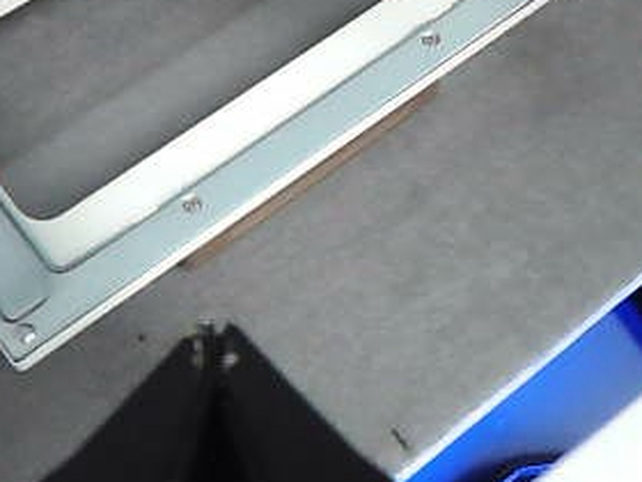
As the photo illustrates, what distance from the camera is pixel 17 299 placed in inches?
13.92

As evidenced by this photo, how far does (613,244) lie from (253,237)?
5.73 inches

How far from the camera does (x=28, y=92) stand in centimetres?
43.4

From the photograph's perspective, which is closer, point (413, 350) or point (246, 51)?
point (413, 350)

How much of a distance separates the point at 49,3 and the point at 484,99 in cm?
19.8

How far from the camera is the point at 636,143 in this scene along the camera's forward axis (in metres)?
0.458

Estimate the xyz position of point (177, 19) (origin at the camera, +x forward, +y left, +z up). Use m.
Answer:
(0.457, 0.064, 0.099)

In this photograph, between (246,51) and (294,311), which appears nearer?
(294,311)

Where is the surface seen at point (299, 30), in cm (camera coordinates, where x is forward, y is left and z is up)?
(46.1, 0.9, 9.4)

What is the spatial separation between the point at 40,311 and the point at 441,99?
0.200m

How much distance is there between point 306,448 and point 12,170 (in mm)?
348

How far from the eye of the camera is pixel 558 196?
0.444m

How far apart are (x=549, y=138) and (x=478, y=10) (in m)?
0.067

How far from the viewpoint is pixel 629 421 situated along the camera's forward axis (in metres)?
0.415

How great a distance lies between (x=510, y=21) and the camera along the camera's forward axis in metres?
0.423

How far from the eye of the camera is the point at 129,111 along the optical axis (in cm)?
43.6

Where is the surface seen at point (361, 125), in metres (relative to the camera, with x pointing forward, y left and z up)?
(0.398, -0.015, 0.044)

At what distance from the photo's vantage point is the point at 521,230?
43.6cm

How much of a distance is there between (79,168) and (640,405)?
0.781 ft

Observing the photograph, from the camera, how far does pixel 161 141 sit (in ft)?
1.419
